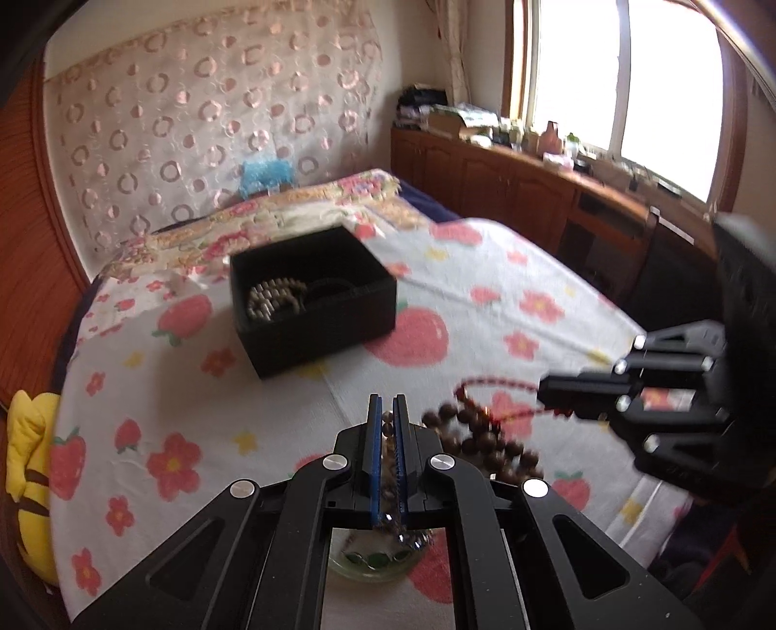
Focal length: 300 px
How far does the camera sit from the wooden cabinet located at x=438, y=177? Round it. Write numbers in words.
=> one hundred seventy-four centimetres
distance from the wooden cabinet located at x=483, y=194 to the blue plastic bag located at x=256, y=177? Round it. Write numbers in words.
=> one hundred forty-four centimetres
